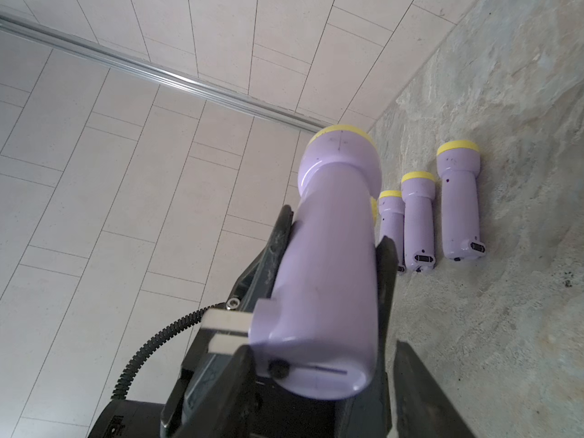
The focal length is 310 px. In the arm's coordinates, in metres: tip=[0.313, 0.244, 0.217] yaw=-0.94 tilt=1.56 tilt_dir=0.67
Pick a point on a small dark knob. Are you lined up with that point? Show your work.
Small dark knob: pixel (278, 368)
Spot straight below the gripper: (321, 356)
Offset right in the picture ≈ -0.004 m
Offset up in the picture ≈ -0.003 m
Picture right, in the arm's axes = (cos(yaw), sin(yaw)) = (cos(-0.94), sin(-0.94)) = (0.590, -0.808)
Picture up, in the arm's axes = (-sin(yaw), cos(yaw)) = (0.808, 0.590)
Move = offset right × picture right + offset up × picture up = -0.004 × (0.590, -0.808) + (-0.003) × (0.808, 0.590) = (-0.005, 0.001) m
Target = tip + move = (0.313, 0.244) + (-0.005, 0.001) = (0.308, 0.245) m
Length of the move = √((-0.005)² + 0.001²) = 0.005 m
Lined up (within 0.02 m)? 0.005 < 0.02, so yes
